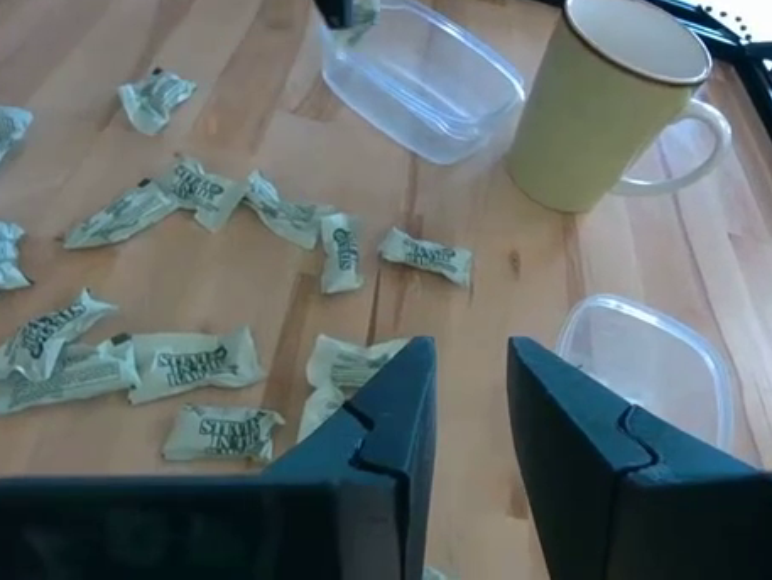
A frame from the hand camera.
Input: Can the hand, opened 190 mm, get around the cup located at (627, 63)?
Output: yes
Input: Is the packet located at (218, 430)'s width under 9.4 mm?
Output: no
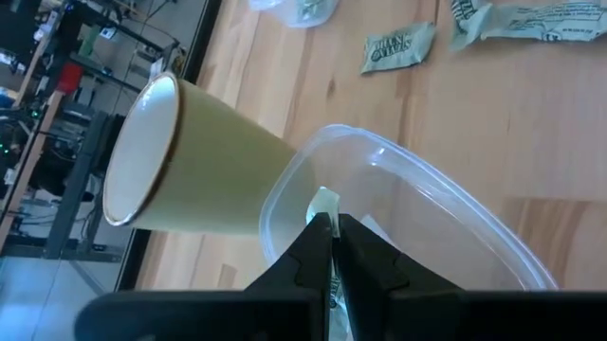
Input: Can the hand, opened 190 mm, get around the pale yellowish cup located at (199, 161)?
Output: yes
